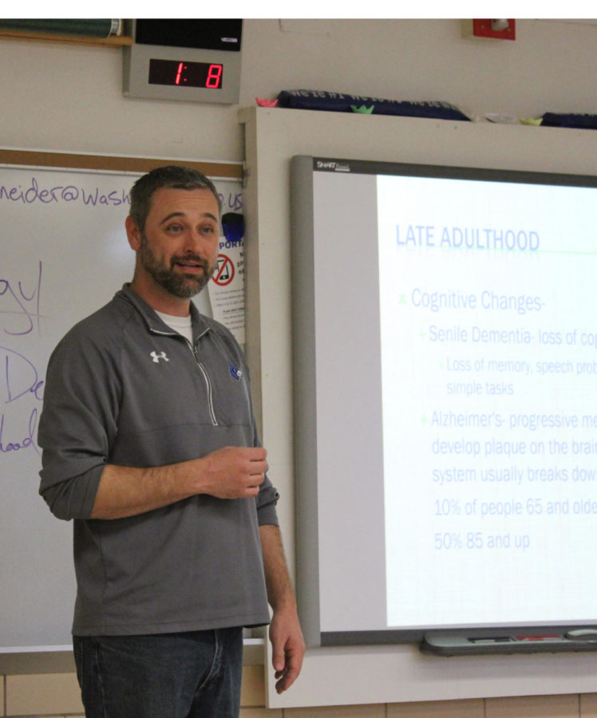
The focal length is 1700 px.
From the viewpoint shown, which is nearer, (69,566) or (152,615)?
(152,615)

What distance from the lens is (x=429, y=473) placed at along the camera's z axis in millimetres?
5043

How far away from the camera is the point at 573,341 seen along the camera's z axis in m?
5.38

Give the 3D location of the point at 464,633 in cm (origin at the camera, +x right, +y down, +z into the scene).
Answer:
(48, 80, 495)

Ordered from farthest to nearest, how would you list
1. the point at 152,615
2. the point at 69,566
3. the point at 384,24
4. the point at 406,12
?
the point at 384,24
the point at 69,566
the point at 152,615
the point at 406,12

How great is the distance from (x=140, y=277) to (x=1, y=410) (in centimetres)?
199

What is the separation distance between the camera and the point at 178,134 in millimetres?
5016

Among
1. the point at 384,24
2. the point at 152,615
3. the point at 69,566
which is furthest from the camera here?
the point at 384,24

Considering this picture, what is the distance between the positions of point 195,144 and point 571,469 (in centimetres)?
154

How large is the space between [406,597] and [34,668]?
3.63ft

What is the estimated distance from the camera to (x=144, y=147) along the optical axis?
4.95 meters

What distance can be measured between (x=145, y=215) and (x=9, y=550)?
200 cm

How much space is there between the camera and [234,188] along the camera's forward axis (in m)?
5.08

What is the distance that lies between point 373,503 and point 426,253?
0.80m

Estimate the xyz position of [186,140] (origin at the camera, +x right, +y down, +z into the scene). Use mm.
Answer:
(-332, -645, 5023)

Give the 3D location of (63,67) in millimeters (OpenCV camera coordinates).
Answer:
(-672, -834, 4855)

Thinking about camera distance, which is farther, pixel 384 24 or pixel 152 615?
pixel 384 24

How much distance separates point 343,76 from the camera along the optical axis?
538 centimetres

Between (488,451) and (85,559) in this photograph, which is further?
(488,451)

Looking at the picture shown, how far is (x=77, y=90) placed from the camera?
16.0 ft

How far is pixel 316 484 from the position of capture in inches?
190

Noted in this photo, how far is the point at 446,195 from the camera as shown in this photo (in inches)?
206

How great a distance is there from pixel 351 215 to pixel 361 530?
93 centimetres
